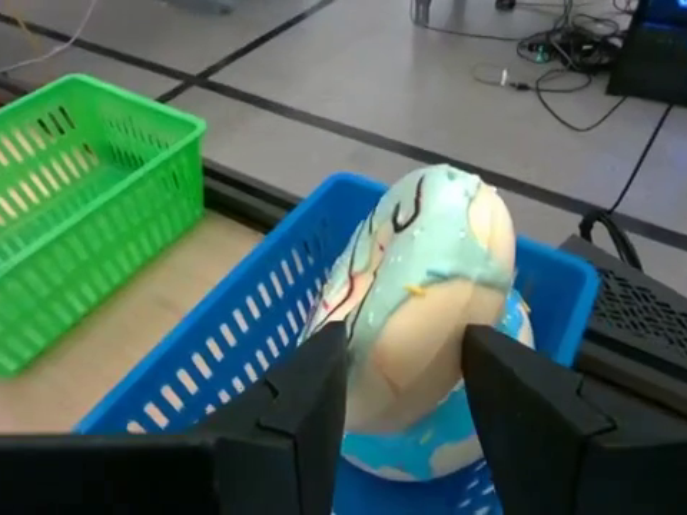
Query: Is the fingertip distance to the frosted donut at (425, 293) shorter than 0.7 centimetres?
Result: no
